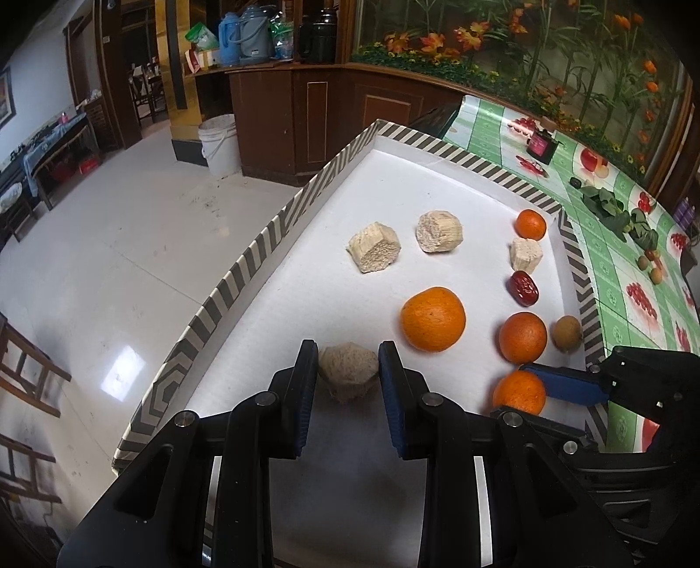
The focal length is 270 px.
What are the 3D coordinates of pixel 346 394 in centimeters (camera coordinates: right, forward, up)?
(0.0, 11.0, -4.7)

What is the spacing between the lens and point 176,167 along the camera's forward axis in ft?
5.515

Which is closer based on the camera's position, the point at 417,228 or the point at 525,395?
the point at 525,395

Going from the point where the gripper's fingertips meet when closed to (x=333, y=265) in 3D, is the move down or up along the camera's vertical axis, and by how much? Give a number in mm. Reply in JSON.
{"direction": "up", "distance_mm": 47}

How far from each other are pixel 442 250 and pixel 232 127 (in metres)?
1.693

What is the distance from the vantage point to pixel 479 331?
152 mm

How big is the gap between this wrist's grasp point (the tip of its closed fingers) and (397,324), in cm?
3.6

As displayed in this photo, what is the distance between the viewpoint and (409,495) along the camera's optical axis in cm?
9.5

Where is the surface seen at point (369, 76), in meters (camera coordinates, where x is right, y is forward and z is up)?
(0.108, 0.994, 0.994)

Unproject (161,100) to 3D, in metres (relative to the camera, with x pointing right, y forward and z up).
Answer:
(-2.710, 2.523, 2.705)

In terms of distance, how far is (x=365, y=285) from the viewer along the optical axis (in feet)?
0.527

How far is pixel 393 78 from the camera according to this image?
3.166 feet

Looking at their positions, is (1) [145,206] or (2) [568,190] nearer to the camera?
(2) [568,190]

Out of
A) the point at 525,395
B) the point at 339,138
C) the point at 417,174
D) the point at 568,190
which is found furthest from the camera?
the point at 339,138

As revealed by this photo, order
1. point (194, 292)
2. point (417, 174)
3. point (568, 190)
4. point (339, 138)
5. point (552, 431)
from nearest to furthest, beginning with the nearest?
point (552, 431) → point (417, 174) → point (568, 190) → point (194, 292) → point (339, 138)

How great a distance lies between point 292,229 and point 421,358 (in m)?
0.106

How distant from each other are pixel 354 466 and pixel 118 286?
4.882 ft

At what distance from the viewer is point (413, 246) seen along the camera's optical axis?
0.186 meters

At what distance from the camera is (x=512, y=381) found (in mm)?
115

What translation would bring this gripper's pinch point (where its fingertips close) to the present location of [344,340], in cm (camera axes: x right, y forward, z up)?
(-0.1, 0.9, 0.6)

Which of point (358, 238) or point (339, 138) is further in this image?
point (339, 138)

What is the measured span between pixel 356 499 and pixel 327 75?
4.764 ft

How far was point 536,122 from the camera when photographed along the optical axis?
1.355 ft

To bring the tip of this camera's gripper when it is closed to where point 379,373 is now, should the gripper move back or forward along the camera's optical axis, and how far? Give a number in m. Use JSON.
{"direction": "back", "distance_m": 0.020}

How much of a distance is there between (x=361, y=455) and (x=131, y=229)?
182.2 centimetres

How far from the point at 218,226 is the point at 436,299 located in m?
1.401

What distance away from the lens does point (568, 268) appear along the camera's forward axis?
0.183 m
